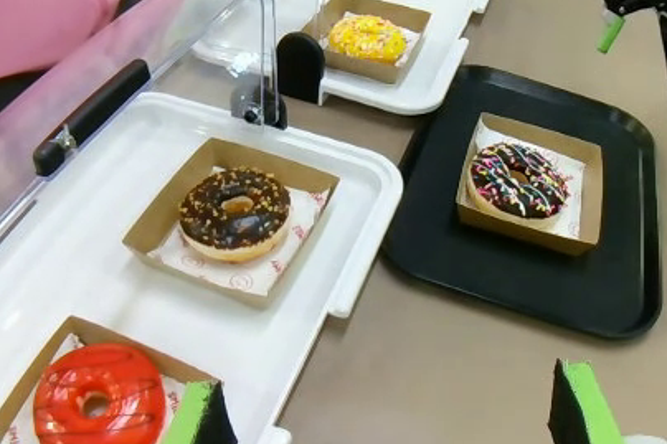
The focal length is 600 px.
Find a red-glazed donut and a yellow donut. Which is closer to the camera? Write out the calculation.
Red-glazed donut: at (113, 378), depth ≈ 36.0 cm
Yellow donut: at (359, 37), depth ≈ 68.5 cm
Depths: 36.0 < 68.5
Closer: red-glazed donut
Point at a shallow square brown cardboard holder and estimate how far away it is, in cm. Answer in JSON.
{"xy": [494, 222], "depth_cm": 51.3}
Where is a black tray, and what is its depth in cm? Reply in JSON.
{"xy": [600, 292], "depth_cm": 50.0}
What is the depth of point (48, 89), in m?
0.332
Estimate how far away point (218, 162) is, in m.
0.548
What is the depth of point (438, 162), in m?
0.596
